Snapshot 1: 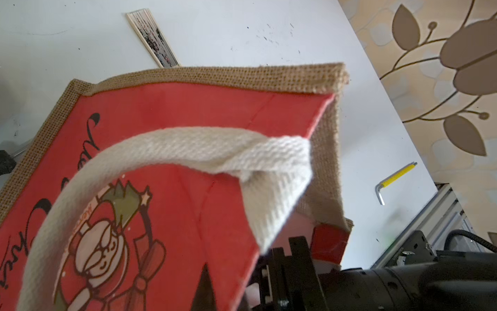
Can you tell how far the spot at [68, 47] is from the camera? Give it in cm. 30.5
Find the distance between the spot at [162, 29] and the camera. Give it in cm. 38.6
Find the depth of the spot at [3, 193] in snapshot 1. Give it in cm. 19.1
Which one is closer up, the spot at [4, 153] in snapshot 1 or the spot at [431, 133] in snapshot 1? spot at [4, 153] in snapshot 1
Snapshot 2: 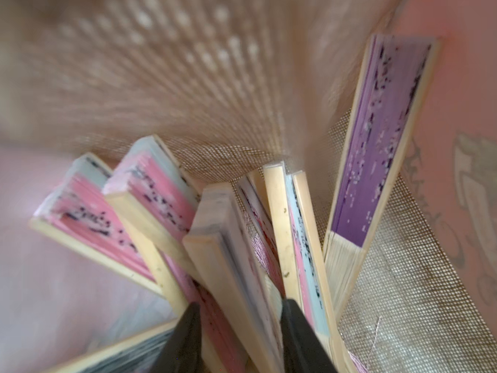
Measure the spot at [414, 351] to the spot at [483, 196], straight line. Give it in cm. 13.3
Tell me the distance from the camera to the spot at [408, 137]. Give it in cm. 11.4
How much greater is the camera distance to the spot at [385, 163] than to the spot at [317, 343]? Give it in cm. 4.7
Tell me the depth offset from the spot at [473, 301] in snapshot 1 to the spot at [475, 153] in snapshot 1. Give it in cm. 49.4
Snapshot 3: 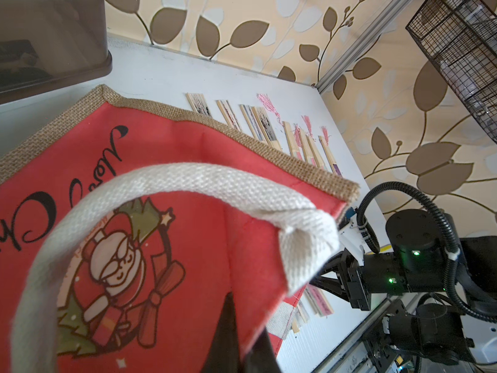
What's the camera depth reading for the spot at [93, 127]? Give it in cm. 19.7
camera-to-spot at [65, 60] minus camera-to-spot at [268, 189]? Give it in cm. 11.1
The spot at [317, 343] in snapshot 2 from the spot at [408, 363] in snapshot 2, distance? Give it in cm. 17.1
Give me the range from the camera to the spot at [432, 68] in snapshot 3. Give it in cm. 63.1
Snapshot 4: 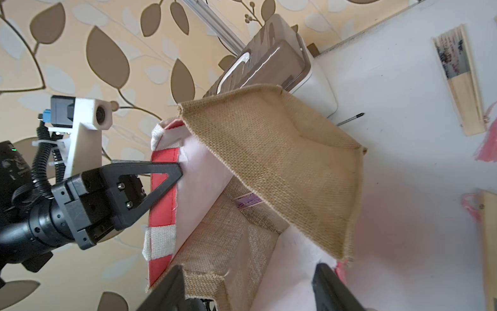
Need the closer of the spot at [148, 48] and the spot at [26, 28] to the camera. spot at [26, 28]
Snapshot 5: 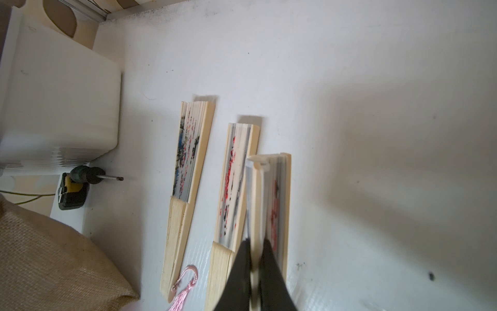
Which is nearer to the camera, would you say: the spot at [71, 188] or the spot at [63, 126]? spot at [63, 126]
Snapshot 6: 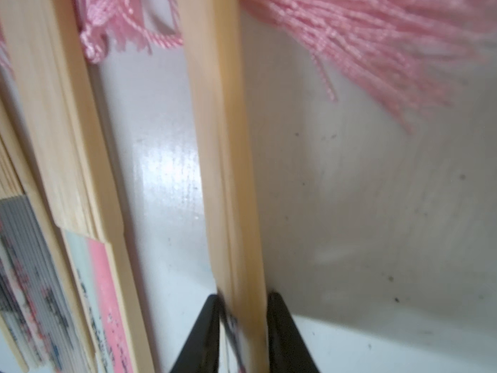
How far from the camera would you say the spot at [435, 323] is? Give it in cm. 9.0
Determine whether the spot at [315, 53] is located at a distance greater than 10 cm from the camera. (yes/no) no
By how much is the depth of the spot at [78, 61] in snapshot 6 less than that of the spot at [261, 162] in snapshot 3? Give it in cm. 5.0
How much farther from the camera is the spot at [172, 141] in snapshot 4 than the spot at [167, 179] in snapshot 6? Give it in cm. 15.8
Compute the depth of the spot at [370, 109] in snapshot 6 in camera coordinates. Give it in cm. 6.5
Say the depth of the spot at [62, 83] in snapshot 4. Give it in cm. 52.5
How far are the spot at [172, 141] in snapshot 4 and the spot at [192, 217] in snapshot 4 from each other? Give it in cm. 9.8
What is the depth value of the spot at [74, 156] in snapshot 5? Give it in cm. 31.2
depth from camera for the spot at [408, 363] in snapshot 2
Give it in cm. 19.5
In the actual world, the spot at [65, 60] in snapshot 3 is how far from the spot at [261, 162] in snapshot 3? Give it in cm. 23.2
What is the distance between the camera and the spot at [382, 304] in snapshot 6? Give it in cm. 9.0
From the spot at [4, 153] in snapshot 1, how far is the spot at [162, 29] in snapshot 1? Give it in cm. 28.4
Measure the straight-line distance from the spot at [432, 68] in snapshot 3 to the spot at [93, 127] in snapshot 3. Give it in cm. 86.4
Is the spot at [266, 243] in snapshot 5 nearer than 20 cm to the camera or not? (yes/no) yes
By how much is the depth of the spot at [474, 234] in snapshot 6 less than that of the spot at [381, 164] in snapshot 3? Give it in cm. 68.5
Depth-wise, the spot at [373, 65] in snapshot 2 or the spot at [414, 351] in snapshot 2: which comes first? spot at [373, 65] in snapshot 2
